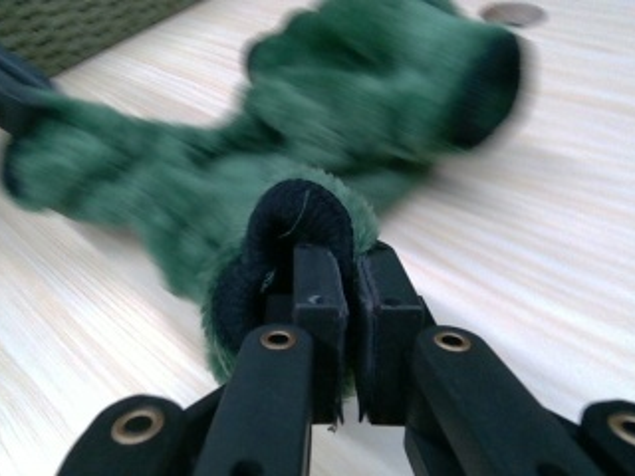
* **the spot at pixel column 189, row 58 distance from viewpoint:** 361 mm.
* **the spot at pixel column 40, row 185 depth from viewpoint:** 187 mm.
* **closer one (the spot at pixel column 34, row 302, the spot at pixel column 598, row 114):** The spot at pixel column 34, row 302.
* **farthest of the spot at pixel column 66, row 369 and the spot at pixel column 294, row 225:** The spot at pixel column 66, row 369.
* **depth at the spot at pixel column 135, row 280:** 212 mm.
